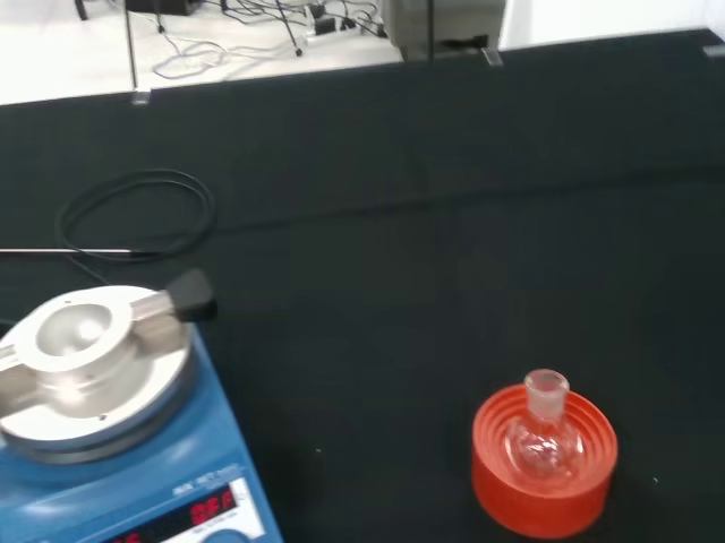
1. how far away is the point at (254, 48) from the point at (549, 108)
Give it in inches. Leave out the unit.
84.7
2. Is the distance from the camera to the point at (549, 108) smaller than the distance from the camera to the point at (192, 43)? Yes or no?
yes
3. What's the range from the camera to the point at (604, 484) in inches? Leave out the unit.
17.9
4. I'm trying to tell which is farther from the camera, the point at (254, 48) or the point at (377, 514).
point at (254, 48)
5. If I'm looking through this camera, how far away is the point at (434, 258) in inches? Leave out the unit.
27.1
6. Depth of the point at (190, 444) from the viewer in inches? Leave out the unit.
18.7
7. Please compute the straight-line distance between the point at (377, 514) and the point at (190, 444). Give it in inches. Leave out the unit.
5.5
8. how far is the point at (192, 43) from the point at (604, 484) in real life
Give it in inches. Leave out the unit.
109.3
